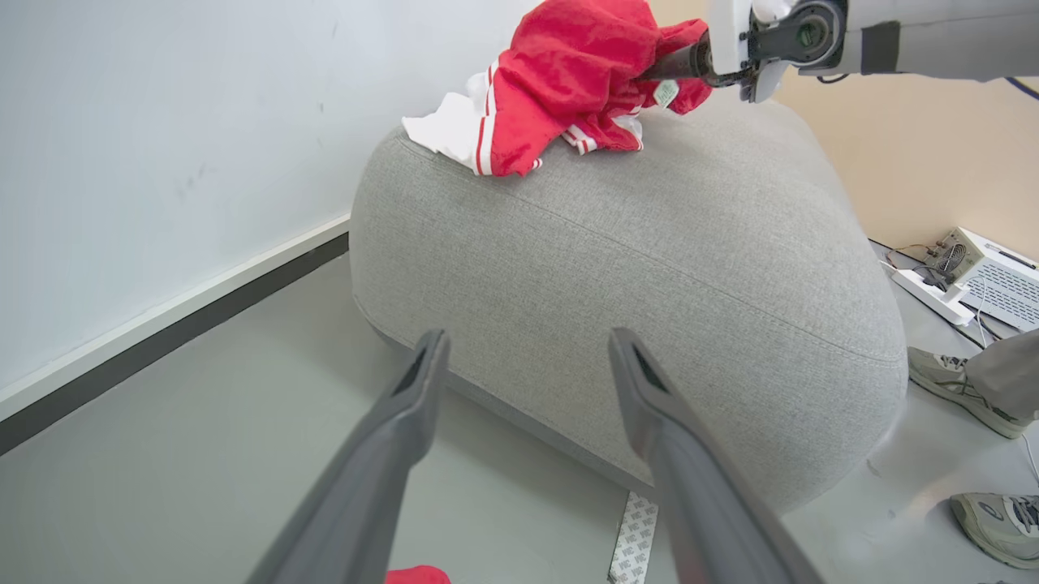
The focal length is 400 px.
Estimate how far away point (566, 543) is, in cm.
45.1
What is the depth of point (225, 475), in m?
0.42
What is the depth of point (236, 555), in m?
0.37
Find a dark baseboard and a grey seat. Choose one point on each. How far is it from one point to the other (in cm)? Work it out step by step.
Dark baseboard: pixel (161, 341), depth ≈ 48.7 cm
Grey seat: pixel (649, 268), depth ≈ 32.2 cm
Offset in the image plane ≈ 56.9 cm
Depth offset = 48.7 − 32.2 = 16.5 cm
Distance = √(offset in the image plane² + depth offset²) = √(56.9² + 16.5²) = 59.2 cm
